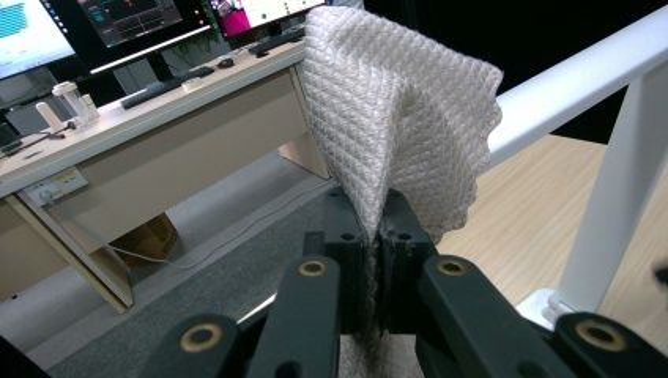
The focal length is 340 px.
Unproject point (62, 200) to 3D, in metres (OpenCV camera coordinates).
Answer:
(-0.999, 0.041, 1.247)

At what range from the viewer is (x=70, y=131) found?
136.7 cm

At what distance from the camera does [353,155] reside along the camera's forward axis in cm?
9.4

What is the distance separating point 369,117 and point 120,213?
62.13 inches

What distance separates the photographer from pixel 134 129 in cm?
129.4

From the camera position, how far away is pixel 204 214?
2038mm

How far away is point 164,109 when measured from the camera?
4.397 ft

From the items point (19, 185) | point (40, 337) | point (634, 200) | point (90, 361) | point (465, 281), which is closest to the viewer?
point (465, 281)

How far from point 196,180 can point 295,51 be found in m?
0.743

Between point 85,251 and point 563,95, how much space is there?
165.7cm

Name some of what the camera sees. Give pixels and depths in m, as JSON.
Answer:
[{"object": "cloth", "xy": [394, 118], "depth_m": 0.090}]

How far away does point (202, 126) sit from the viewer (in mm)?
1463

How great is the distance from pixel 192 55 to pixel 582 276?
2060 millimetres

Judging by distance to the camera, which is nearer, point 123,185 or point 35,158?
point 35,158

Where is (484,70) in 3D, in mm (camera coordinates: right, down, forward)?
(45, -36, 103)

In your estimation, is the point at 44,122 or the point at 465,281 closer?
the point at 465,281

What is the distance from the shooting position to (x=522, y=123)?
16.0cm

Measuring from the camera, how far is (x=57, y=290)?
1.787 metres
